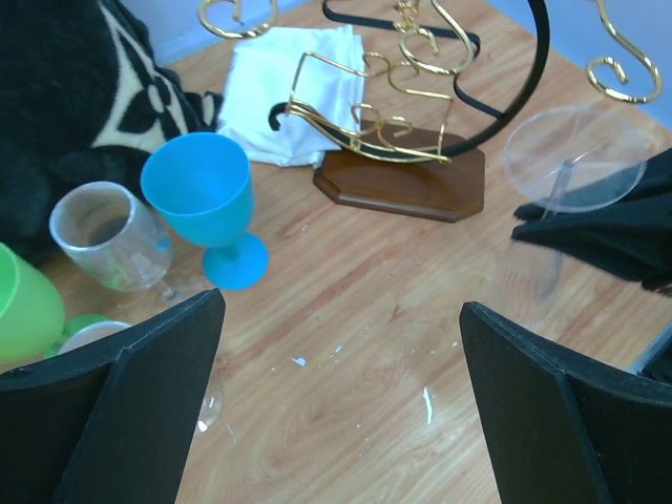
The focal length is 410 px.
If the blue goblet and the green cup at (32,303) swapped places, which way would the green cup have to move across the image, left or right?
Right.
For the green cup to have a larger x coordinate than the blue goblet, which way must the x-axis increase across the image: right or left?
Left.
